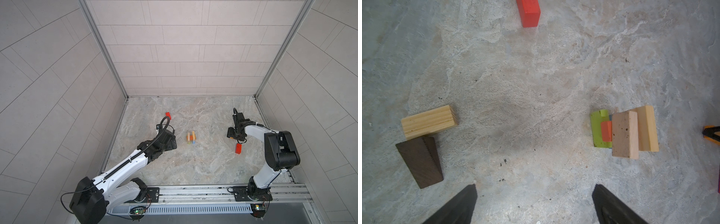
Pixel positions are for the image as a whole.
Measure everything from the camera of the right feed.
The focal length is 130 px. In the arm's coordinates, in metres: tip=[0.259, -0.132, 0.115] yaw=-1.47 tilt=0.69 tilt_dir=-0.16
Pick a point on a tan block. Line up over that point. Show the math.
Tan block: pixel (428, 122)
Going straight down, the gripper lands at: (519, 167)
Error right in the picture: about -0.126 m
Error up in the picture: about 0.062 m
Picture right, in the arm's axes = (cos(yaw), sin(yaw)) = (cos(-1.47), sin(-1.47)) = (0.101, -0.995)
Picture up, in the arm's axes = (-sin(yaw), cos(yaw)) = (0.995, 0.101)
Move = error right * picture right + error up * picture up = -0.126 * (0.101, -0.995) + 0.062 * (0.995, 0.101) = (0.049, 0.132) m
Target = tip + move = (0.259, -0.132) + (0.049, 0.132) = (0.308, 0.000) m
Distance to move = sqrt(0.049^2 + 0.132^2) = 0.141 m
Lined up to begin with (within 0.02 m)? 0.141 >= 0.02, so no
